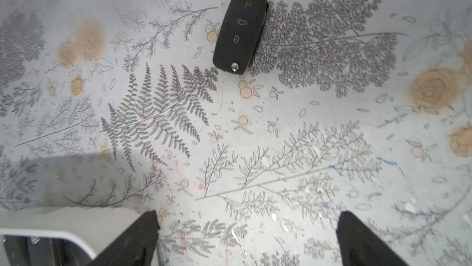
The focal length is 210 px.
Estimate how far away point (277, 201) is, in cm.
18.4
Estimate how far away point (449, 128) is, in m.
0.15
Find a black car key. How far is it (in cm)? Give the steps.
Pixel: (241, 31)
Endpoints: (222, 23), (260, 37)
Apparent size = sqrt((260 - 222)**2 + (37 - 23)**2) = 40 px
True size ~ 3.5 cm
Depth = focal length * true size / apparent size = 210 * 3.5 / 40 = 18.4 cm
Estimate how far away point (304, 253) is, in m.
0.18
